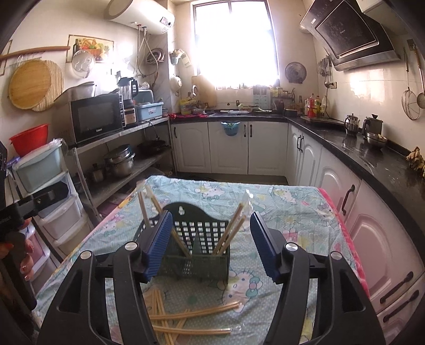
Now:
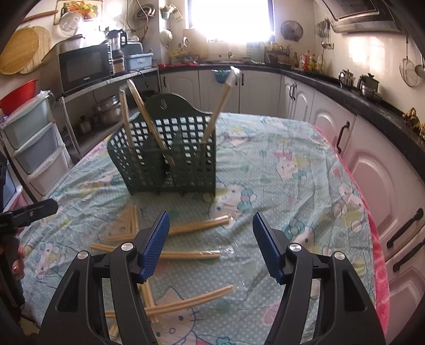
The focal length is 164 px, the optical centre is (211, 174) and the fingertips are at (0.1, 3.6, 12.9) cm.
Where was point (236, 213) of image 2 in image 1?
[244, 299]
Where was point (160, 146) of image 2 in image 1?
[180, 245]
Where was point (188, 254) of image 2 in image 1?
[206, 330]
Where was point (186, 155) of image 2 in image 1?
[203, 252]
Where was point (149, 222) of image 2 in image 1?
[172, 305]
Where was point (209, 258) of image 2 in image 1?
[222, 334]
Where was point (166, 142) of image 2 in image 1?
[185, 238]
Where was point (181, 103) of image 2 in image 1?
[197, 210]
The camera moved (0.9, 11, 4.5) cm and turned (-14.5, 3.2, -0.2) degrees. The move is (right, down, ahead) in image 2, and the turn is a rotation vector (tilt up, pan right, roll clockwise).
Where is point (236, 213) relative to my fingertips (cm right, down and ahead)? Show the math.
In image 1: (244, 299)
Lens distortion: too large to triangulate
Depth ~ 24.8 cm
Right of the camera ~ 3.9 cm
Down from the camera ~ 6.1 cm
Offset = (right, down, depth) - fingertips = (3.9, 6.1, 24.8) - (0.1, 3.6, 12.9) = (3.8, 2.5, 11.9) cm
Between the fingers? no
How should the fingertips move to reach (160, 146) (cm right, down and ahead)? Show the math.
In image 1: (180, 245)
Lens distortion: too large to triangulate
Depth ~ 26.8 cm
Right of the camera ~ -8.7 cm
Down from the camera ~ -4.8 cm
Offset = (right, down, depth) - fingertips = (-8.7, -4.8, 26.8) - (0.1, 3.6, 12.9) = (-8.8, -8.4, 13.9) cm
Between the fingers? no
